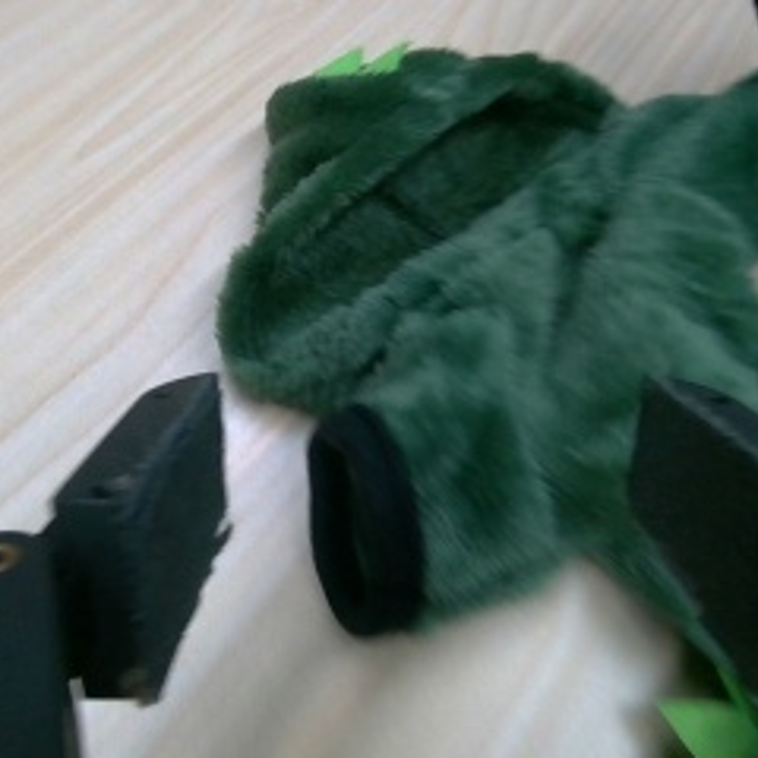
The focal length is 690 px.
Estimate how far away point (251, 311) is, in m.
0.178
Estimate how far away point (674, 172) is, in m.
0.171
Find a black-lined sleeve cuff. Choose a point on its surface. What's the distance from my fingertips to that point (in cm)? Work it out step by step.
Where the fingertips would meet: pixel (428, 424), depth ≈ 11.4 cm
Black-lined sleeve cuff: pixel (364, 525), depth ≈ 13.7 cm
Ahead = object depth − fingertip depth = 13.7 − 11.4 = 2.3 cm
Right of the fingertips ≈ -1.1 cm
Down from the fingertips ≈ 2.2 cm
Distance = √(ahead² + right² + down²) = √(2.3² + (-1.1)² + 2.2²) = 3.4 cm
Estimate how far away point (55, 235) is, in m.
0.202
